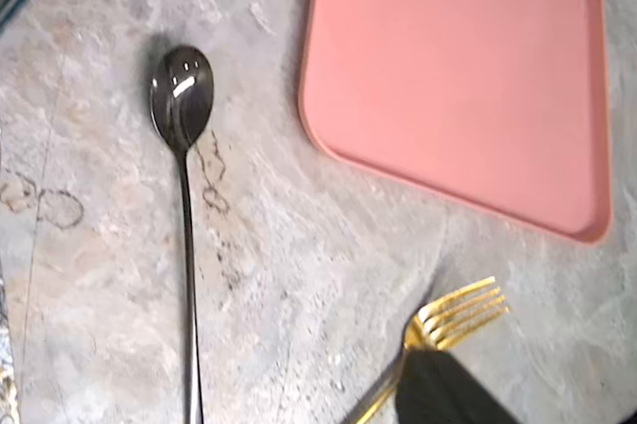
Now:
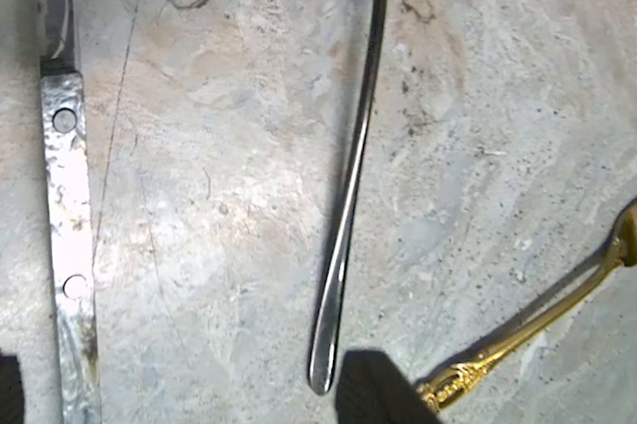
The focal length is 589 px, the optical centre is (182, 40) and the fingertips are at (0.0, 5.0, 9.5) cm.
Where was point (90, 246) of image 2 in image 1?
[16, 396]
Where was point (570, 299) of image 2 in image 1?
[382, 399]
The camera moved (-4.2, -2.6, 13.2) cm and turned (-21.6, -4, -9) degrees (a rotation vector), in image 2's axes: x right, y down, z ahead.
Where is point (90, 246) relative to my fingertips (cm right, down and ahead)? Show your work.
Same point in image 1: (16, 396)
Lens distortion: small, but non-square pixels can throw off triangulation
Estimated depth: about 16.9 cm
Right of the camera: about -2.6 cm
Down from the camera: about 5.5 cm
From the fingertips = (right, down, depth) - fingertips = (-2.6, 5.5, 16.9) - (0.0, 5.0, 9.5) = (-2.6, 0.5, 7.4) cm
Between the fingers? no
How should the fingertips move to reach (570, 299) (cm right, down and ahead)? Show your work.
Same point in image 1: (382, 399)
Lens distortion: small
Corrected for the turn = (382, 399) rotated by (21.6, 4, 9) degrees = (361, 172)
Disparity in x = 361 - 570 = -209 px
Pixels from centre = 361 - 182 = 179 px
Depth = (focal length * move right - pixels from centre * move ahead) / disparity = (589 * (-4.2) - 179 * 13.2) / (-209) = (-2473.8 - 2362.8) / (-209) = -4836.6 / (-209) = 23.1 cm
Right of the camera: about 15.3 cm
Down from the camera: about 9.5 cm
From the fingertips = (right, down, depth) - fingertips = (15.3, 9.5, 23.1) - (0.0, 5.0, 9.5) = (15.3, 4.5, 13.6) cm
Between the fingers? no
